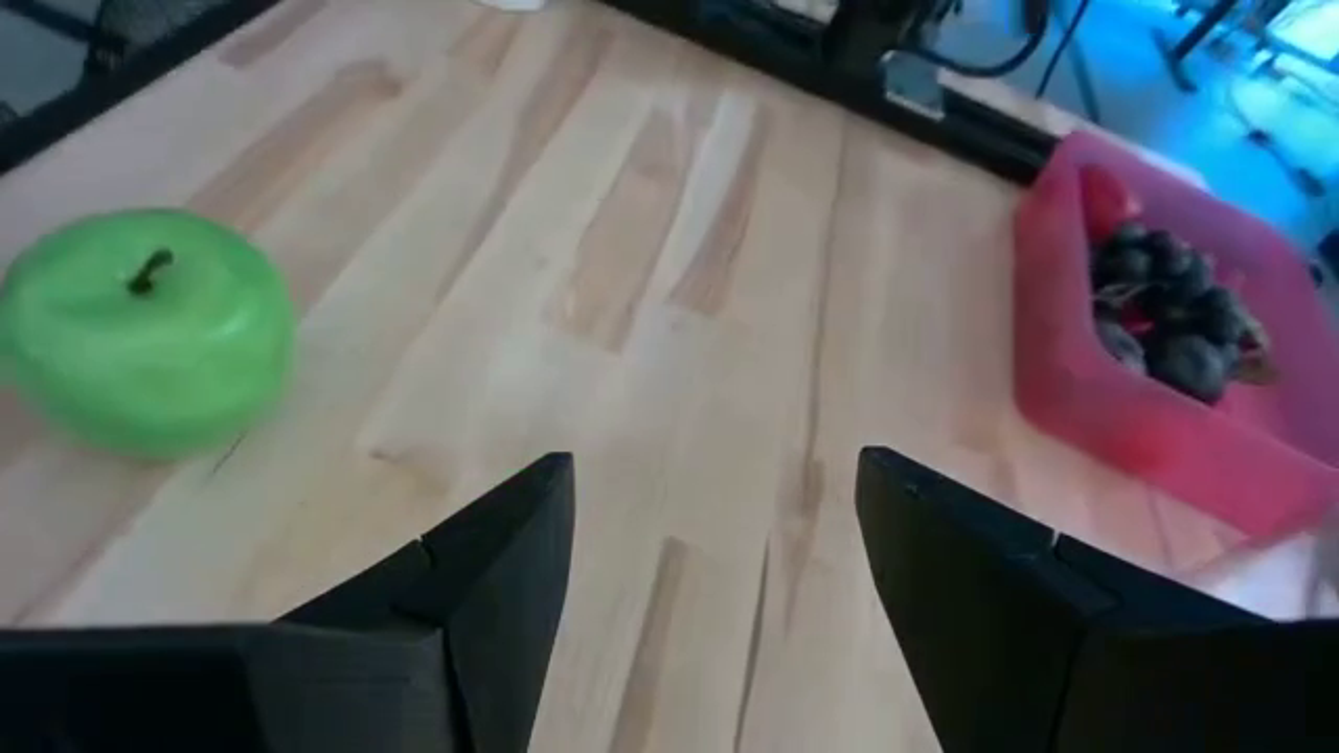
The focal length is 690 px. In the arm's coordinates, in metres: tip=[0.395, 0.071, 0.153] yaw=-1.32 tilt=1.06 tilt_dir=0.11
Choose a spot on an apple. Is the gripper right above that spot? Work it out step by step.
Apple: at (147, 306)
Where the gripper would land: (576, 721)
Gap right in the picture ≈ -0.149 m
Gap up in the picture ≈ 0.089 m
Picture right, in the arm's axes = (cos(yaw), sin(yaw)) = (cos(-1.32), sin(-1.32)) = (0.248, -0.969)
Picture up, in the arm's axes = (-sin(yaw), cos(yaw)) = (0.969, 0.248)
Move = gap right × picture right + gap up × picture up = -0.149 × (0.248, -0.969) + 0.089 × (0.969, 0.248) = (0.049, 0.166) m
New position = tip + move = (0.395, 0.071) + (0.049, 0.166) = (0.444, 0.237) m
Length of the move = √(0.049² + 0.166²) = 0.173 m
Lined up (within 0.02 m)? 0.173 ≥ 0.02, so no
